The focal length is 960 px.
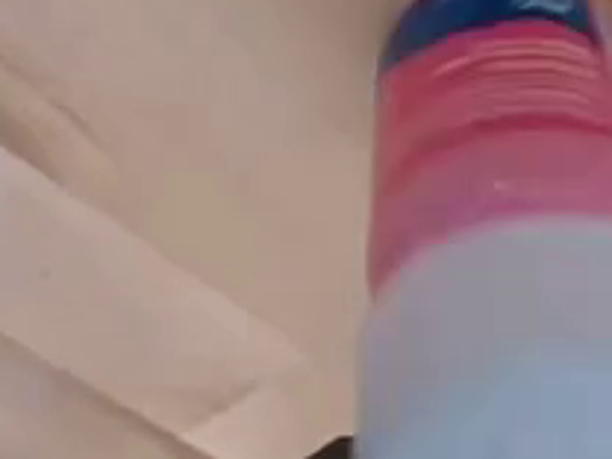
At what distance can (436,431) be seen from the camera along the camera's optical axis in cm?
8.5

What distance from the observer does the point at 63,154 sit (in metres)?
0.169

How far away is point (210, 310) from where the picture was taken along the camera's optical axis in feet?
0.615

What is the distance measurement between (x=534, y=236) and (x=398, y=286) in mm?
15

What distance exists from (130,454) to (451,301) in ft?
0.497

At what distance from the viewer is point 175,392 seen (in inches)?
8.12

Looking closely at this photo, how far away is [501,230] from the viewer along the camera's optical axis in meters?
0.092

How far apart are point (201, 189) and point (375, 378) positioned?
0.266 ft

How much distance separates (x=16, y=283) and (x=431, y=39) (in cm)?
10.7

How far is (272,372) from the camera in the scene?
196mm

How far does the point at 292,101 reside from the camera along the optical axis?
0.499 feet

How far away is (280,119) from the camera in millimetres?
155

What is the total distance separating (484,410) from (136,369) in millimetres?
131

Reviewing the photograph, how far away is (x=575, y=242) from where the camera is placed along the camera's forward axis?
90 millimetres

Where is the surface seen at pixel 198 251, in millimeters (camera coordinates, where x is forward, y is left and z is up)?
(177, 18, -4)

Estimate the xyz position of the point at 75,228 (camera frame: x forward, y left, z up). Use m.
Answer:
(0.179, 0.039, 0.000)

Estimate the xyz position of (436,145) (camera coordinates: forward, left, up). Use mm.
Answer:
(105, -15, 9)

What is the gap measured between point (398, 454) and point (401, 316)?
0.014 metres
